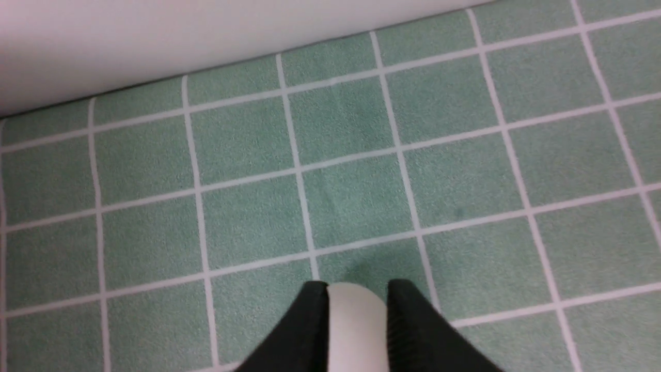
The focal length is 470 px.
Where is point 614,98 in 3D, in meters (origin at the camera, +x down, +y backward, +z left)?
(-0.043, -0.214, -0.124)

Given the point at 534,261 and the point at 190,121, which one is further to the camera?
the point at 190,121

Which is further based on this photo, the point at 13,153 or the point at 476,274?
the point at 13,153

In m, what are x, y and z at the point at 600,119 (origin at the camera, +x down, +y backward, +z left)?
(-0.034, -0.212, -0.117)

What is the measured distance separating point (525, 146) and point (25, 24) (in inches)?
8.47

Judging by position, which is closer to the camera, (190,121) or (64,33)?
(64,33)

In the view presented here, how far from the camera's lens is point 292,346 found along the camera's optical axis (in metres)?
0.084

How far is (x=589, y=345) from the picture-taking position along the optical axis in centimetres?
18.8

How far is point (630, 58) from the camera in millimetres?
219

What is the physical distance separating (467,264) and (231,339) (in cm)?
10.7

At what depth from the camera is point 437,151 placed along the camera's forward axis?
21.6 cm

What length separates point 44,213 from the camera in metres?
0.226

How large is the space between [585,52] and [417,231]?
0.384ft

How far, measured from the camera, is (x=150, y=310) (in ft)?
0.687

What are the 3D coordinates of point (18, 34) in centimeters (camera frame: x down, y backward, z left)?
(-6.5, -19.0, 13.1)

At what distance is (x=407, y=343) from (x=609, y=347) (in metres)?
0.140

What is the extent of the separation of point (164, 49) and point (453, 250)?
0.162 metres

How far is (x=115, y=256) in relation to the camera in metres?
0.217

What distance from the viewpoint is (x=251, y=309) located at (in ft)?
0.674

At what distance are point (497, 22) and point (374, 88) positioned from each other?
6.9 centimetres

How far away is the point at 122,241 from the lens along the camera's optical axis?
219 millimetres
